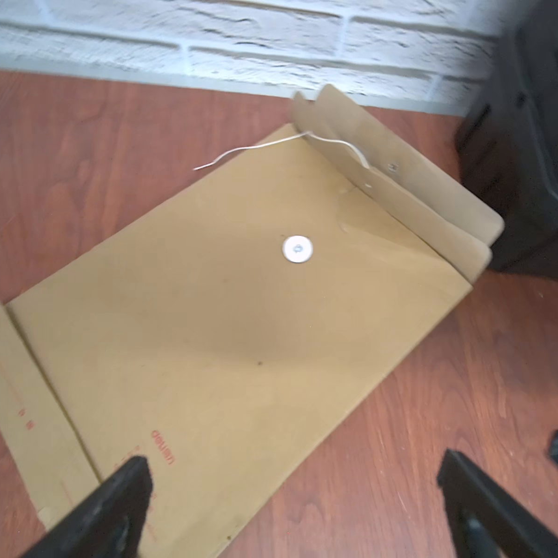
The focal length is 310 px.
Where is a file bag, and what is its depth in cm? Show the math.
Pixel: (221, 337)
Opposite edges: (123, 228), (334, 428)
Size in the image = √((334 − 123)² + (428 − 228)²) = 291 px
Actual size ≈ 25.0 cm
Depth = focal length × actual size / size in the image = 310 × 25.0 / 291 = 26.6 cm
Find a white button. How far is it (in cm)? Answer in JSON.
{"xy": [296, 249], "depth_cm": 28.8}
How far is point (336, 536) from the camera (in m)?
0.234
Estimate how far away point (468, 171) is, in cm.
34.6
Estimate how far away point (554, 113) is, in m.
0.230
